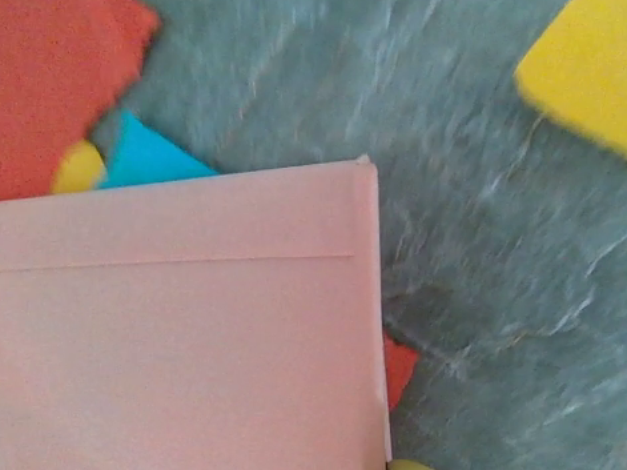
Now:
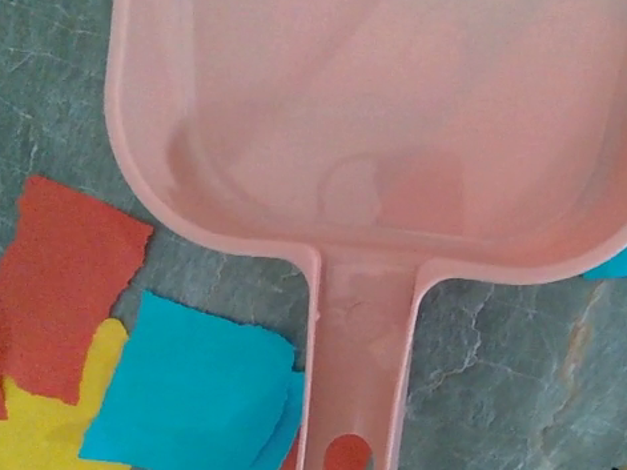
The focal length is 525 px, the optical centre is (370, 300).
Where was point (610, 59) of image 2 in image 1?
out of view
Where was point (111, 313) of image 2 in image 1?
[88, 136]
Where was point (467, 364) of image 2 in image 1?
[562, 326]
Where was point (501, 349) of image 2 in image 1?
[618, 318]
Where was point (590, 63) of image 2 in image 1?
out of view
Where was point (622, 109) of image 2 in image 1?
out of view
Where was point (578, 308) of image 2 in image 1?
out of view
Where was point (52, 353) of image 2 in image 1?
[8, 174]
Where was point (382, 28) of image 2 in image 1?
out of view
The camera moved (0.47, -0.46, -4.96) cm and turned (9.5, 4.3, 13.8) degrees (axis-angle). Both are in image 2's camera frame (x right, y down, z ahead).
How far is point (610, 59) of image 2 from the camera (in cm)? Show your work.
Same point in image 1: out of view, so can't triangulate
Estimated depth ≈ 14.1 cm
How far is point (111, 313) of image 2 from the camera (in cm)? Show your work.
Same point in image 1: (88, 136)
Lens distortion: small
With the camera's turn undone = (88, 136) rotated by (-9.5, -4.3, -13.8) degrees = (22, 299)
Parallax in x = 22 - 111 = -89 px
Pixels from centre = 22 - 370 = -348 px
Depth = (focal length · move right - pixels from centre · move ahead) / parallax = (525 · 0.47 - (-348) · (-4.96)) / (-89) = (246.75 - 1726.08) / (-89) = -1479.33 / (-89) = 16.6 cm
